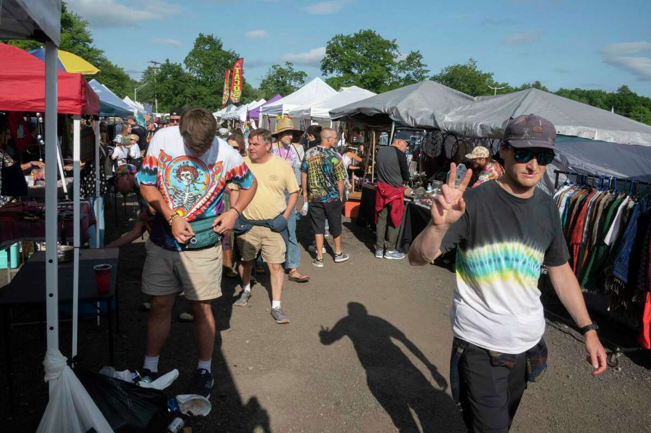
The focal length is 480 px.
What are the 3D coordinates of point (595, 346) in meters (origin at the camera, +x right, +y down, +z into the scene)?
(1.31, 0.63, 2.35)

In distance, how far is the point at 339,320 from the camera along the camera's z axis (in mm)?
5250

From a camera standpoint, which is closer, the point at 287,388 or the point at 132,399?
the point at 132,399

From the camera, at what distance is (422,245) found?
2.09m

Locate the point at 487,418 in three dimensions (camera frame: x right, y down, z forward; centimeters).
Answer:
(73, 92, 219)

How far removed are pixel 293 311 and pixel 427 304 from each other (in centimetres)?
170

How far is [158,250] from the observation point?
3.19 meters

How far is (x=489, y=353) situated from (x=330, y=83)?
6000cm

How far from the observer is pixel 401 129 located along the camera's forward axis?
34.7 ft

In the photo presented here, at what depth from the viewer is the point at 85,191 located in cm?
771

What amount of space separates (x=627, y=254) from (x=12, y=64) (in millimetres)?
5692

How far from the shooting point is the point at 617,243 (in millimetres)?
4777

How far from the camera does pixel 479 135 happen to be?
7.39 metres

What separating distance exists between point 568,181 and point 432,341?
2916mm

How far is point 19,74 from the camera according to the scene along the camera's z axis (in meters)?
3.87

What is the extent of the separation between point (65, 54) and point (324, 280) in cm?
692

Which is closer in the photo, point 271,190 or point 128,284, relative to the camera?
point 271,190

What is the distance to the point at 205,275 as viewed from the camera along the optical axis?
3248 mm

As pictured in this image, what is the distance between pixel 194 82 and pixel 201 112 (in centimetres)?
7356

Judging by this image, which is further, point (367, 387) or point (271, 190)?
point (271, 190)

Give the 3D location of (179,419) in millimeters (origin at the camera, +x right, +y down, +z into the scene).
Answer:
(-904, 1257, 2994)

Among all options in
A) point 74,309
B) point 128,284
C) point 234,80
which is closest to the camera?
point 74,309

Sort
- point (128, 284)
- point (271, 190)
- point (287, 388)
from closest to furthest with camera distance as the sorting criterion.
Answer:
point (287, 388)
point (271, 190)
point (128, 284)
